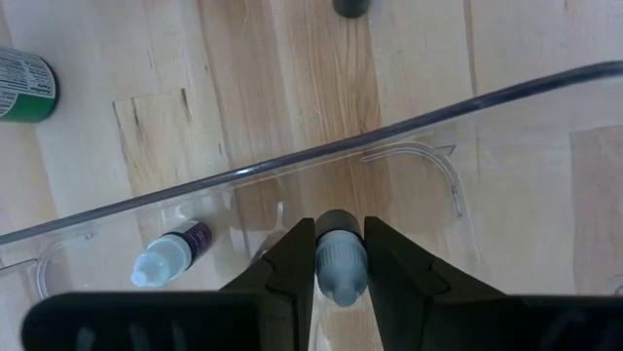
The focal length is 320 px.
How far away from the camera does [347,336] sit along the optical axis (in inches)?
6.60

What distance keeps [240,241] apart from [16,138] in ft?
0.423

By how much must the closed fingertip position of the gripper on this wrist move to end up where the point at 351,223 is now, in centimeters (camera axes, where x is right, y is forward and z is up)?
(0.3, 0.2, 0.3)

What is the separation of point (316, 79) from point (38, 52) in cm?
14.0

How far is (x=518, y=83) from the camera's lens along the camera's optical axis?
0.488ft

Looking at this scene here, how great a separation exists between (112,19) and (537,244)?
24.0cm

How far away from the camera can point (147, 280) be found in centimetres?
12.0

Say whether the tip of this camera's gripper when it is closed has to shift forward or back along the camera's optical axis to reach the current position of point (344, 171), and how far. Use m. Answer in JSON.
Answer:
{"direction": "forward", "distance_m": 0.048}

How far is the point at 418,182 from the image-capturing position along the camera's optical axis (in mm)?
156

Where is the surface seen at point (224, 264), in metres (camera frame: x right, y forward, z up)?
(-0.047, 0.166, -0.045)

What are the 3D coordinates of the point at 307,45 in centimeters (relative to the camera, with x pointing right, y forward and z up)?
(-0.3, 15.0, 6.4)

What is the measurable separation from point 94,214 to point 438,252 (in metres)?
0.181

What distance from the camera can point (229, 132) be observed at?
15.7 cm

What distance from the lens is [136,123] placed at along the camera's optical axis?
0.521 feet

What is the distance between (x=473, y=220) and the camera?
6.20 inches

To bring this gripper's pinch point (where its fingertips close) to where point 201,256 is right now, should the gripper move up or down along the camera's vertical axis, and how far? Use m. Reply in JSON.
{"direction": "down", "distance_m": 0.022}

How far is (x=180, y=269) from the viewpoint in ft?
0.422

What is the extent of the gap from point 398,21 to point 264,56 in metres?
0.065

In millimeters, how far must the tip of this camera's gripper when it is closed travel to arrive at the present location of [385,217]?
56

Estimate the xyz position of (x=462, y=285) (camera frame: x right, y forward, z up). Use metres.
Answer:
(0.030, 0.063, -0.021)

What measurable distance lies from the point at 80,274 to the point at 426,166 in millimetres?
193

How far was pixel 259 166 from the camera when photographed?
6.24 inches
